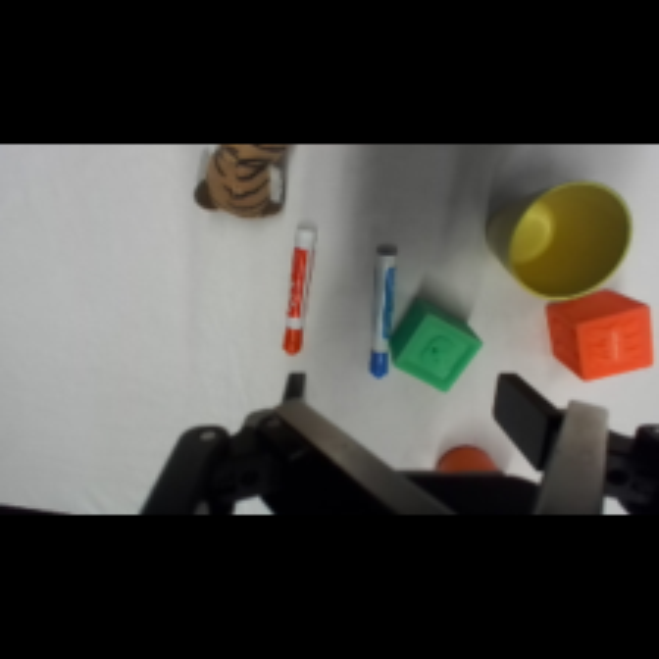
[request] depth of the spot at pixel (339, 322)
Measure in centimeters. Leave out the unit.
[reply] 35.3
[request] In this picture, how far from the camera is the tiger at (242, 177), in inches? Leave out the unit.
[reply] 10.3
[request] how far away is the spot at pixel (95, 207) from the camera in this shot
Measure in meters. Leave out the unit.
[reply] 0.332
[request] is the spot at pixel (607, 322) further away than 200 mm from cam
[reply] yes
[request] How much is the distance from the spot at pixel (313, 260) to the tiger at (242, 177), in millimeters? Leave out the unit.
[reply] 98
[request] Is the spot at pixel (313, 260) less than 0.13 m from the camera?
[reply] no
